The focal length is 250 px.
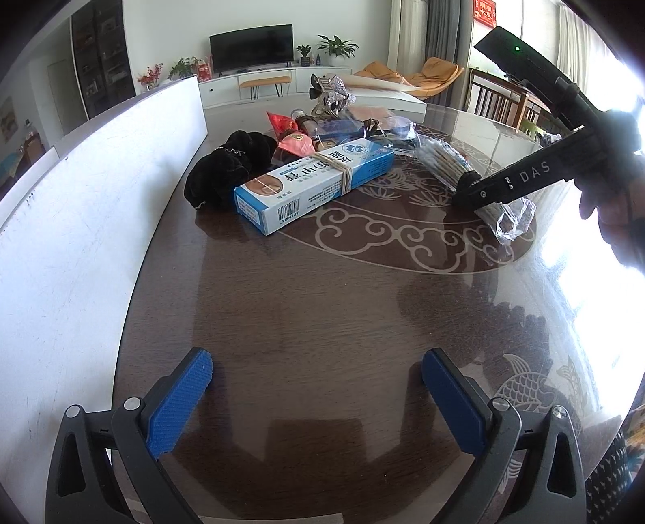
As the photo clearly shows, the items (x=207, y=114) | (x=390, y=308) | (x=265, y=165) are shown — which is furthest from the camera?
(x=207, y=114)

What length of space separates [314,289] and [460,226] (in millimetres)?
134

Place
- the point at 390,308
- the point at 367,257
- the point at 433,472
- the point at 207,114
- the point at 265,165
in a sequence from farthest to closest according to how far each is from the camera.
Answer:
the point at 207,114 → the point at 265,165 → the point at 367,257 → the point at 390,308 → the point at 433,472

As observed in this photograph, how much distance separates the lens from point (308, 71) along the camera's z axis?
82.17 inches

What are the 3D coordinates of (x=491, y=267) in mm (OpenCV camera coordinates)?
(125, 2, 154)

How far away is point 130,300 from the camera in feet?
0.424

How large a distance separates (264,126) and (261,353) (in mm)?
328

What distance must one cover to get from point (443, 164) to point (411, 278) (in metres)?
0.135

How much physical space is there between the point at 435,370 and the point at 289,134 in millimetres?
246

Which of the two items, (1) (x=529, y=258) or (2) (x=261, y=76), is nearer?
(1) (x=529, y=258)

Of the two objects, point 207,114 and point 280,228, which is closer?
point 280,228

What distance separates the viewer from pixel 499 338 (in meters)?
0.118

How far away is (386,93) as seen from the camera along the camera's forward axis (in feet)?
1.407

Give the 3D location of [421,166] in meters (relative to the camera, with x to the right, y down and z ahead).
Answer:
(0.109, -0.106, 0.246)

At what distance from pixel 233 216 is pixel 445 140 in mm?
332

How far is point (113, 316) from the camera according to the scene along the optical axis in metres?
0.107

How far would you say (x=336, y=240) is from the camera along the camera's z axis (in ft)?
0.542

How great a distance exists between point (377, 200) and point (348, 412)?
0.520 ft

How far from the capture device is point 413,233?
0.172 metres

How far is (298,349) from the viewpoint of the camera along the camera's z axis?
0.116 meters

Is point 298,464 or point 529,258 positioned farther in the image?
point 529,258

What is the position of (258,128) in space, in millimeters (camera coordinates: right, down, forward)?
(-91, -196, 318)

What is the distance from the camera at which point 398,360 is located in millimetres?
112
